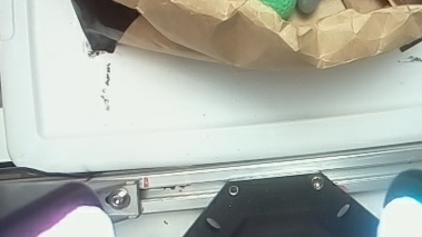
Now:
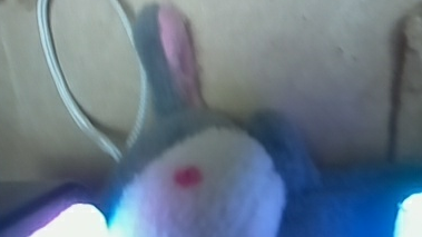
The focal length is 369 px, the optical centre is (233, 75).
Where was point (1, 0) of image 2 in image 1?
out of view
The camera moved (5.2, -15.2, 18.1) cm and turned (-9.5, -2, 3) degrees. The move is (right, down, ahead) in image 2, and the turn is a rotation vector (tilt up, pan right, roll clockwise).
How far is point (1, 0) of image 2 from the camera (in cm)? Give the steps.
Same point in image 1: out of view, so can't triangulate
Estimated depth ≈ 8.7 cm
